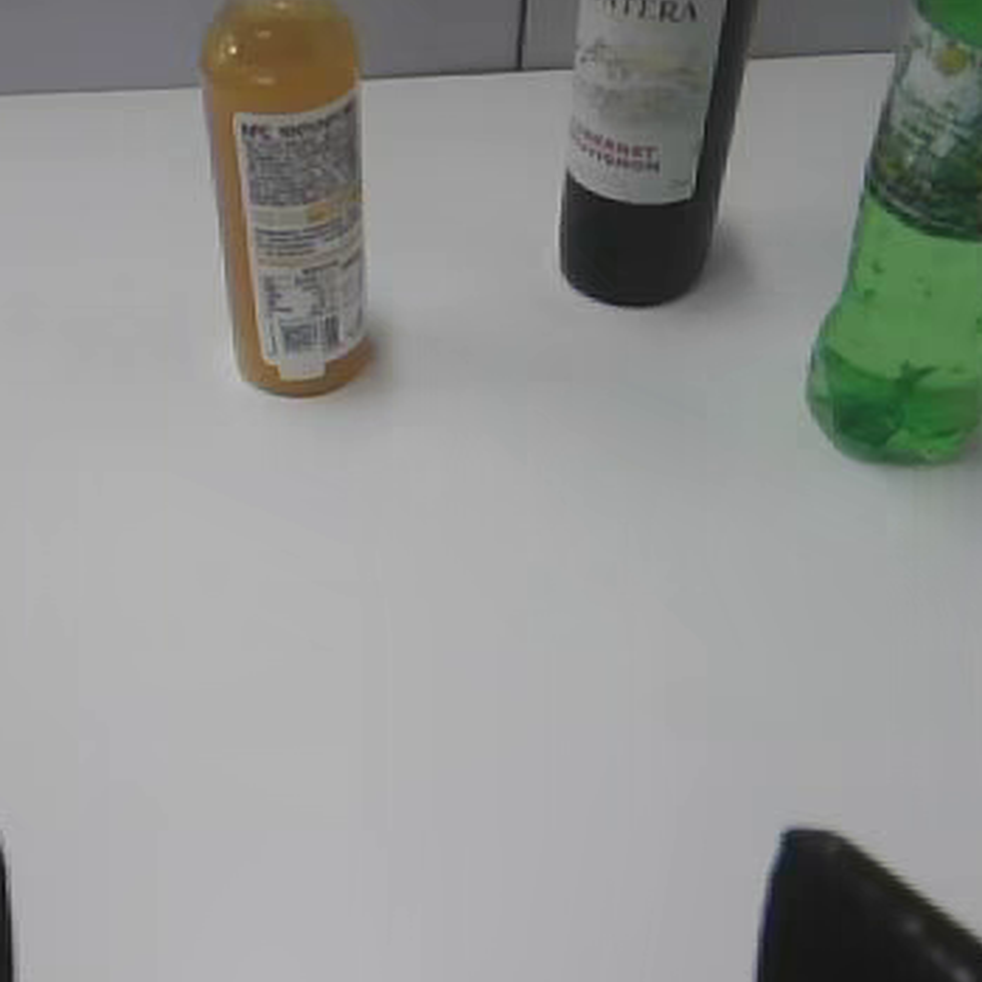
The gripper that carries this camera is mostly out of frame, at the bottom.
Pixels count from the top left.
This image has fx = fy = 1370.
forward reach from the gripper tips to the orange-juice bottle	367 millimetres
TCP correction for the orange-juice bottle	Left: 28 millimetres, then up: 70 millimetres
